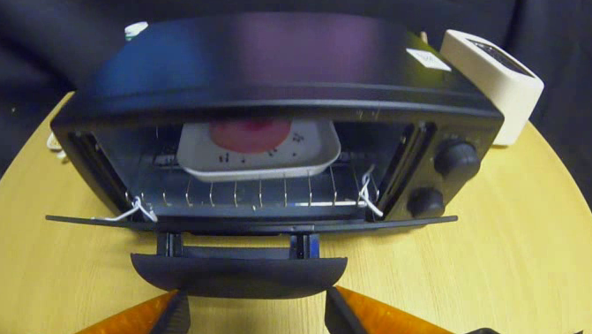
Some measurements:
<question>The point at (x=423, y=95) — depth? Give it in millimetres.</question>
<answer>About 171 mm from the camera.</answer>
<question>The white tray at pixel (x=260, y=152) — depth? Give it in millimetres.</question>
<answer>About 273 mm from the camera.</answer>
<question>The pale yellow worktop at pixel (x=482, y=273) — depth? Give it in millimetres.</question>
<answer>About 268 mm from the camera.</answer>
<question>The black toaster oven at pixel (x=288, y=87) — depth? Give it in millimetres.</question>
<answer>About 169 mm from the camera.</answer>
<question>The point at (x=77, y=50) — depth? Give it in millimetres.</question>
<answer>About 539 mm from the camera.</answer>
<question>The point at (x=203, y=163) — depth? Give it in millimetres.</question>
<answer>About 258 mm from the camera.</answer>
